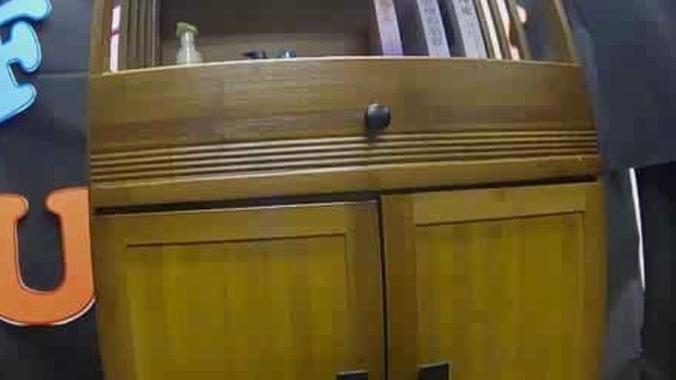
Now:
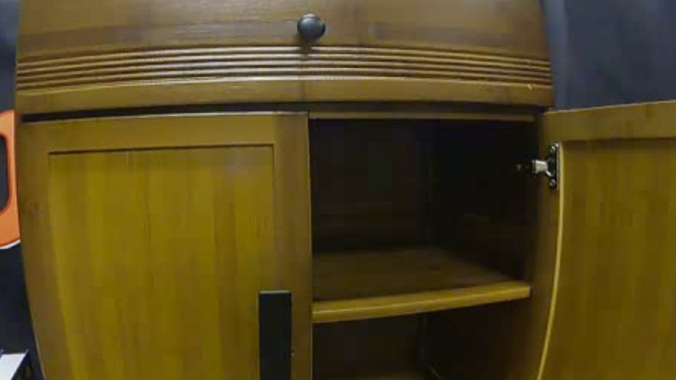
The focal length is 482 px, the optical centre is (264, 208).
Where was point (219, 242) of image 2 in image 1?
[297, 327]
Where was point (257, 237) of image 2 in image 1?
[333, 321]
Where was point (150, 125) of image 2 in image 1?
[226, 217]
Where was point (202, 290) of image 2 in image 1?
[281, 372]
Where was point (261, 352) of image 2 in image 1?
out of view
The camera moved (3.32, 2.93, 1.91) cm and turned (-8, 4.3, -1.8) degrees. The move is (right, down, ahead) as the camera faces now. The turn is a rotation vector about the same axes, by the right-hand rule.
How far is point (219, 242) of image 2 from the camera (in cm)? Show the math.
In image 1: (297, 327)
Lens distortion: too large to triangulate
Depth ≈ 41.9 cm
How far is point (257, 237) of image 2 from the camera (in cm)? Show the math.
In image 1: (333, 321)
Lens distortion: too large to triangulate
Depth ≈ 42.3 cm
